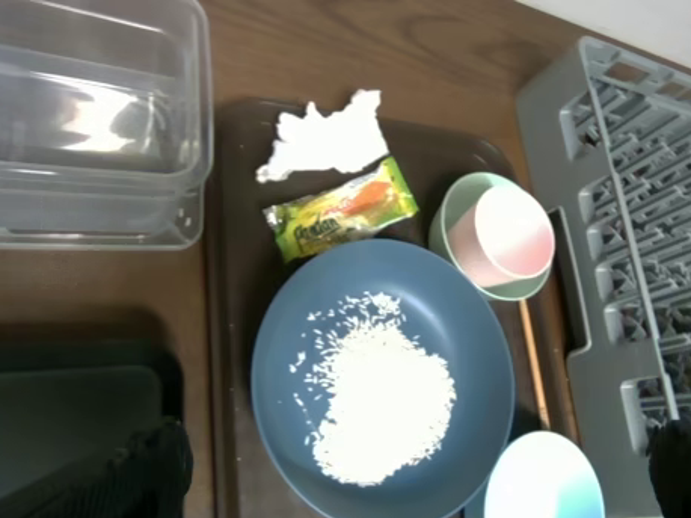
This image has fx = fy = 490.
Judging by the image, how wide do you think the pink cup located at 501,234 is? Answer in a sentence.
The pink cup located at 501,234 is approximately 8.4 cm in width.

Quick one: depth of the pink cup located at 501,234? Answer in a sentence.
From the lens, the pink cup located at 501,234 is about 38.8 cm away.

